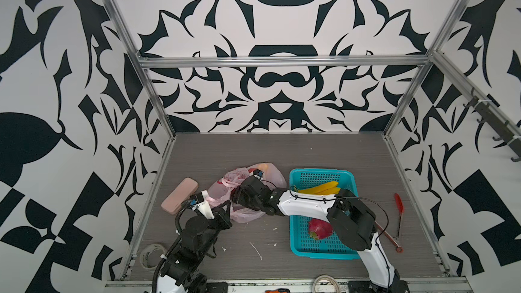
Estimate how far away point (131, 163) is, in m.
0.933
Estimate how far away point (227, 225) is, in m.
0.699
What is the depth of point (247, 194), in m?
0.749
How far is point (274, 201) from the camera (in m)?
0.680
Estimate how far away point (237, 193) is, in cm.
83.7
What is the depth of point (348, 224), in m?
0.530
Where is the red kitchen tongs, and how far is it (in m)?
(399, 205), 0.949 m
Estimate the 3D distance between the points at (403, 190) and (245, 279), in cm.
77.9
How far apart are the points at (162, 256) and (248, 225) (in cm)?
36.8
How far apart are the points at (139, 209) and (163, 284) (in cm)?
57.2
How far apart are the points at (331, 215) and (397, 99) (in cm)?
88.2
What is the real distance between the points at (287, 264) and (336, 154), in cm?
59.2
